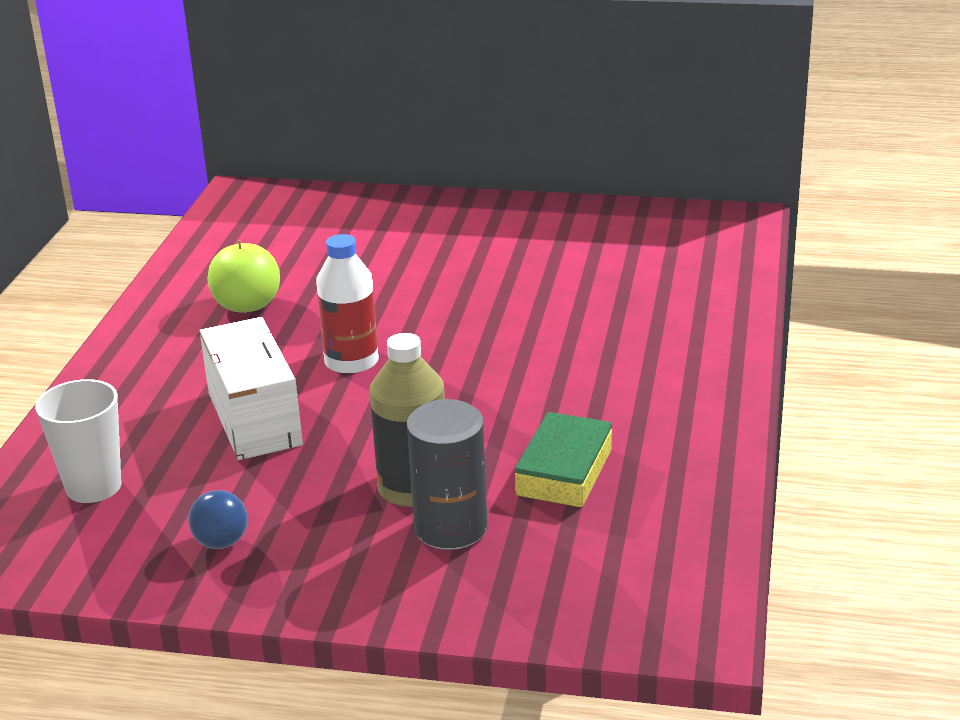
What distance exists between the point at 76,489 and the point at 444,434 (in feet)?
1.232

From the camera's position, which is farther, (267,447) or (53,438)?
(267,447)

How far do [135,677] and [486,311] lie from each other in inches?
32.12

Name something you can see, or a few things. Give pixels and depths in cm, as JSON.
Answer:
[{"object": "bottle", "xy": [346, 308], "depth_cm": 162.6}, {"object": "box", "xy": [251, 388], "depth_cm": 150.1}]

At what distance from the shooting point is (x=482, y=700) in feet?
6.999

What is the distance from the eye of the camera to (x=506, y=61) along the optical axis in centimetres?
194.8

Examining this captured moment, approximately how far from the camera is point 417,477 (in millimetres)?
1373

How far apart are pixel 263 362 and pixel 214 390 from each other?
8.0 cm

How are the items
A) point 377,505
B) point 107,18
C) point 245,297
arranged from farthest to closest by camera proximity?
point 107,18 → point 245,297 → point 377,505

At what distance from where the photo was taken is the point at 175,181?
340.5 cm

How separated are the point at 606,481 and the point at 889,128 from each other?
8.146 feet

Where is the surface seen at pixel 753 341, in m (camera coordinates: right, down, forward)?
(0.293, -0.020, 1.693)

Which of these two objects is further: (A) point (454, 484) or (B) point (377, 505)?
(B) point (377, 505)

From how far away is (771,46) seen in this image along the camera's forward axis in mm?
1875

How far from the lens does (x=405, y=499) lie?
1.458 m

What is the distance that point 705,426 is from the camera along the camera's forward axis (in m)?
1.557

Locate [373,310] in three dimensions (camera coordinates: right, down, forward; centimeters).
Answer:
(-11.1, -5.2, 165.3)

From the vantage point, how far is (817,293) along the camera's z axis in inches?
120.39
